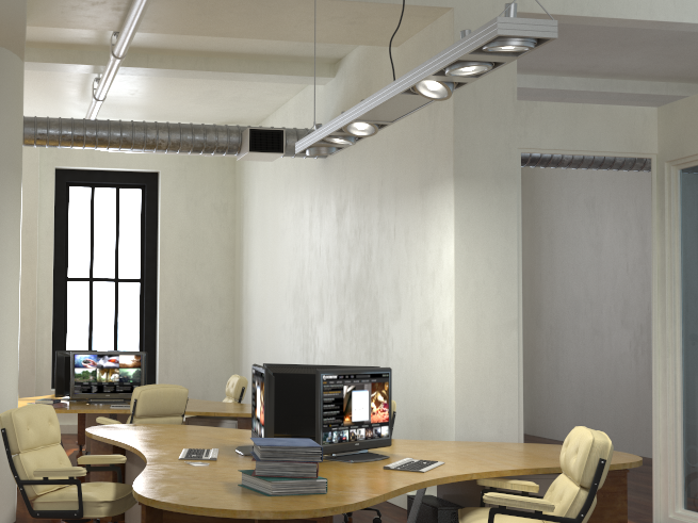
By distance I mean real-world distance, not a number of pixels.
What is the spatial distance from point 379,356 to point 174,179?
6.09 meters

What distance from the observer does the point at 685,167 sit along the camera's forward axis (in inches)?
331

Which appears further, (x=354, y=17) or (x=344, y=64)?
(x=344, y=64)

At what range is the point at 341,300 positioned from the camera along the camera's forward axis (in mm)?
10163

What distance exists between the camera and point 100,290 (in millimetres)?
21345

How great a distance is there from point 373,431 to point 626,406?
8307 mm

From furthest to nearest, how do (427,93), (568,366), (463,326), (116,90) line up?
(568,366), (116,90), (463,326), (427,93)

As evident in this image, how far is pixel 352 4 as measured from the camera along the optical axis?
784 centimetres

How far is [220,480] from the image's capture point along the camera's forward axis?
479 centimetres

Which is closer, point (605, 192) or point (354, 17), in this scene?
point (354, 17)

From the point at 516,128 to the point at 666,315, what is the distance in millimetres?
1947

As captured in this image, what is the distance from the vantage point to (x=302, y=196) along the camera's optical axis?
37.7 feet

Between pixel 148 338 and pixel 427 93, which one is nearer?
pixel 427 93

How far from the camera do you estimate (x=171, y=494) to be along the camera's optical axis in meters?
4.30

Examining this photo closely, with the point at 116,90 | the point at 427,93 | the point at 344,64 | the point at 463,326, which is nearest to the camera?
the point at 427,93

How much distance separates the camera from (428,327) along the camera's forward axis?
8.27m

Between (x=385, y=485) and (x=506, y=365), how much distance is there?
3274mm

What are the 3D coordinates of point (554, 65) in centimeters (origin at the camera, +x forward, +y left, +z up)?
(1105, -213, 210)

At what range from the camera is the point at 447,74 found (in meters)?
5.23

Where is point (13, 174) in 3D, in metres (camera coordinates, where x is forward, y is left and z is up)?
(7.03, 2.57, 0.69)

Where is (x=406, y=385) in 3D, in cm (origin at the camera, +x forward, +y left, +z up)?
(864, -49, -109)

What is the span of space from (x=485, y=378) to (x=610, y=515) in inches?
71.1

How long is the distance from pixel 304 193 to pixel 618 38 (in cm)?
357
